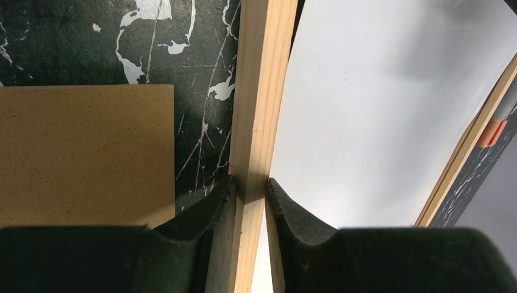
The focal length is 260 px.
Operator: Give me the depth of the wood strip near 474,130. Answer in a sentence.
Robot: From where the picture was taken, the wood strip near 474,130 is about 0.330 metres away.
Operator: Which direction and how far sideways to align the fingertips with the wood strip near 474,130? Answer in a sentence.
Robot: The left-right offset of the wood strip near 474,130 with respect to the end effector is 0.282 metres right.
